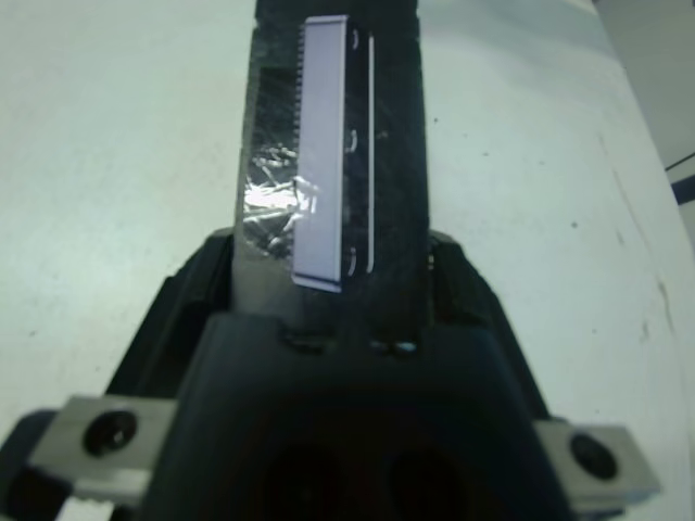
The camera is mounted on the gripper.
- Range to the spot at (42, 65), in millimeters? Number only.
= 121
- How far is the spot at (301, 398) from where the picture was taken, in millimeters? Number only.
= 46
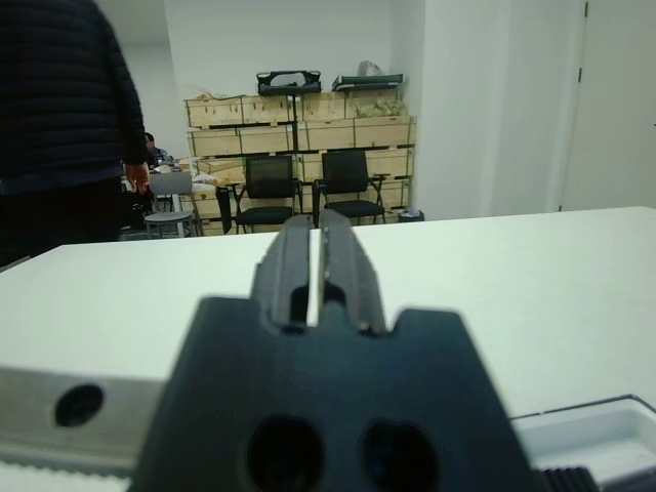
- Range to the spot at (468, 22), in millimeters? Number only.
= 2045
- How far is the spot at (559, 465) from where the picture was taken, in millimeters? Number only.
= 164
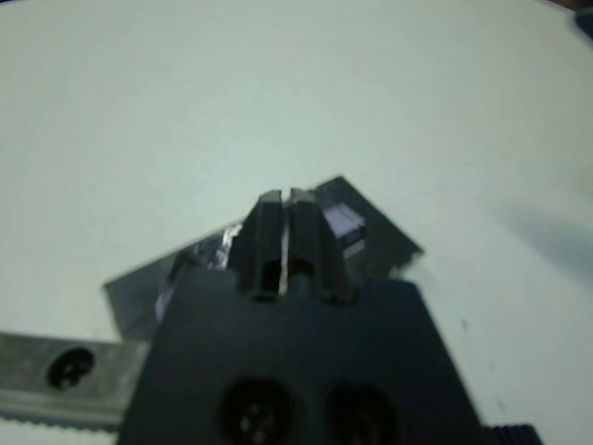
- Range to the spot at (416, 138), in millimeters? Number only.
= 166
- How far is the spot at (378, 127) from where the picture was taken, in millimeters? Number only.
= 170
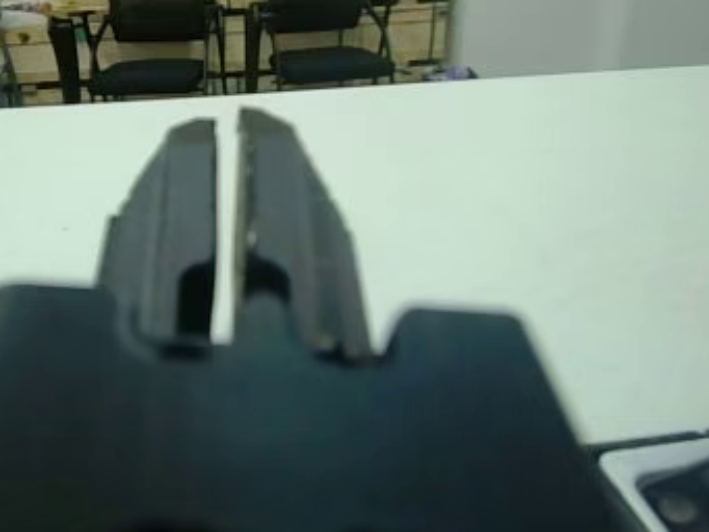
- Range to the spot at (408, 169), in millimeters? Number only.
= 468
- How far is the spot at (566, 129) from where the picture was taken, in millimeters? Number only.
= 561
